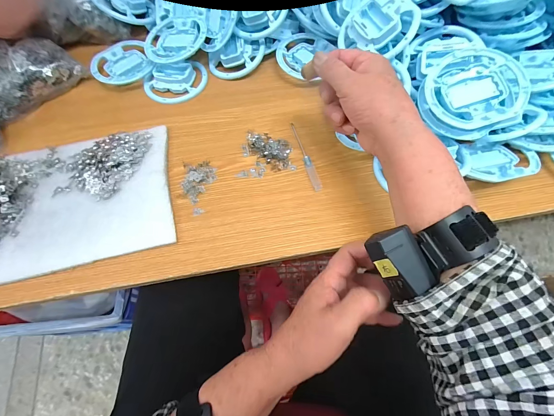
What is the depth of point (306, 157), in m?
0.365
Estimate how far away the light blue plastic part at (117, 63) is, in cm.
44.1
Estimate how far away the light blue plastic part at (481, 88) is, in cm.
31.7
